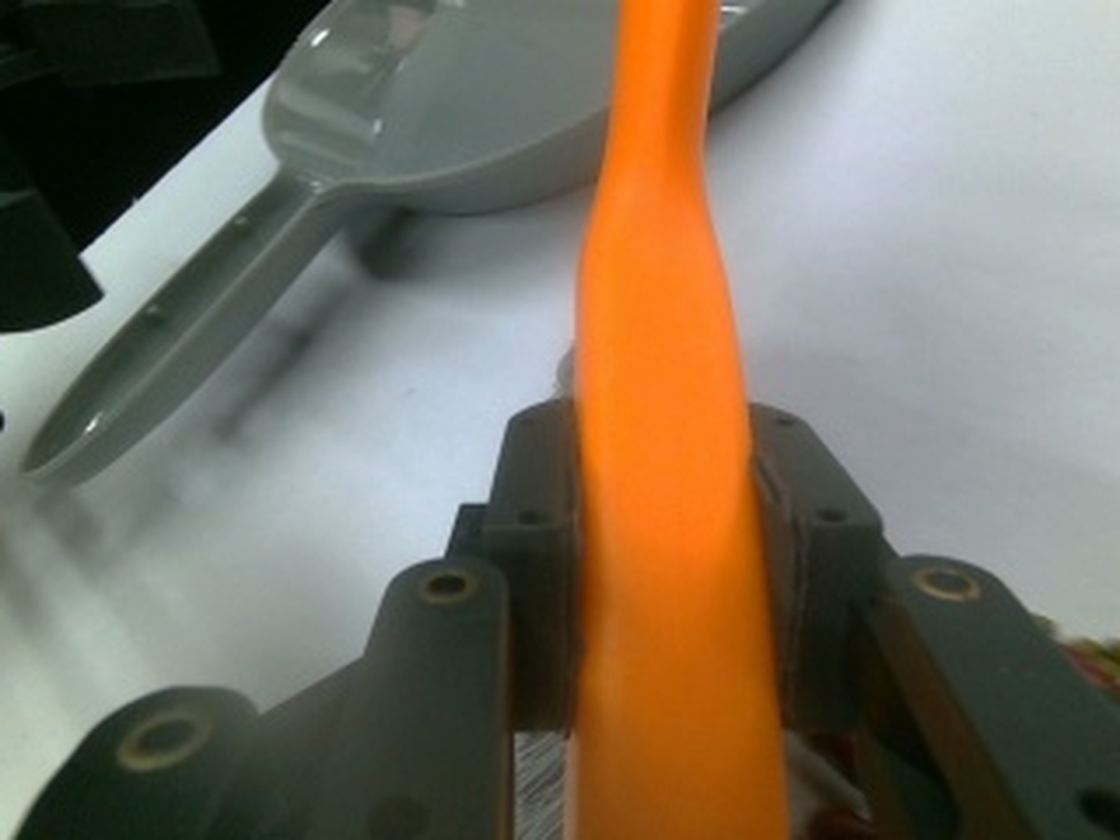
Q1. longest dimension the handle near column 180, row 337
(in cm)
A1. I'd say 10.0 cm.

